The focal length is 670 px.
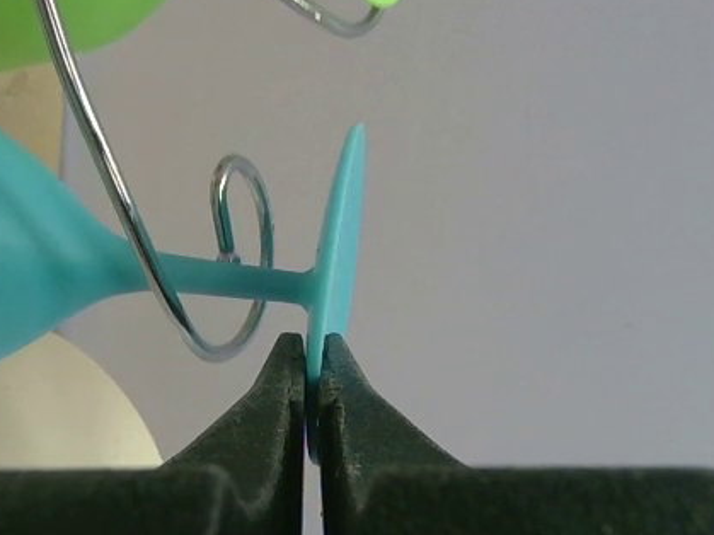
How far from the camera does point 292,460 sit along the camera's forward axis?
0.083m

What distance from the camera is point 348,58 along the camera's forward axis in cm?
46.1

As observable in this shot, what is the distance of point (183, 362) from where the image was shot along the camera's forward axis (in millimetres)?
548

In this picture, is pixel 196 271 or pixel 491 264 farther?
pixel 491 264

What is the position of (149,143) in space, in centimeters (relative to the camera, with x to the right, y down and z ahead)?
(-16.6, -9.8, 52.3)

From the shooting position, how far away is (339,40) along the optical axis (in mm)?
461

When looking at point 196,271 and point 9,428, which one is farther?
point 9,428

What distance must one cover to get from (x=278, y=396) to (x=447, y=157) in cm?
36.5

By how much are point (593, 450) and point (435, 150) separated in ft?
0.730

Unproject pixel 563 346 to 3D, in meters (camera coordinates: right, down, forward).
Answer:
(0.133, 0.051, 0.442)

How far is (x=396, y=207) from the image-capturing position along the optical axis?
0.466m

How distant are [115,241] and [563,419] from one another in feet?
1.219

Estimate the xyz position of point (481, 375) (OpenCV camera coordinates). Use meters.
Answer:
(0.084, 0.074, 0.463)

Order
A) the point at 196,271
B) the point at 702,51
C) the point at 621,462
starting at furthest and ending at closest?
1. the point at 621,462
2. the point at 702,51
3. the point at 196,271

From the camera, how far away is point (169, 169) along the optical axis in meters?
0.521

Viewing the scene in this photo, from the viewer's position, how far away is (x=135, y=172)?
1.742 ft

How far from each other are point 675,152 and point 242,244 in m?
0.299

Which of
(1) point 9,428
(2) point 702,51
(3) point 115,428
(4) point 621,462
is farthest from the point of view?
(4) point 621,462

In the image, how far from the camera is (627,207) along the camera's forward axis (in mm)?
419

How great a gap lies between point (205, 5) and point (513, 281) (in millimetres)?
299

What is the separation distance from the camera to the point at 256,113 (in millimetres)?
490

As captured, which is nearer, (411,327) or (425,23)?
(425,23)

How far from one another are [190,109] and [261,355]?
0.198 meters
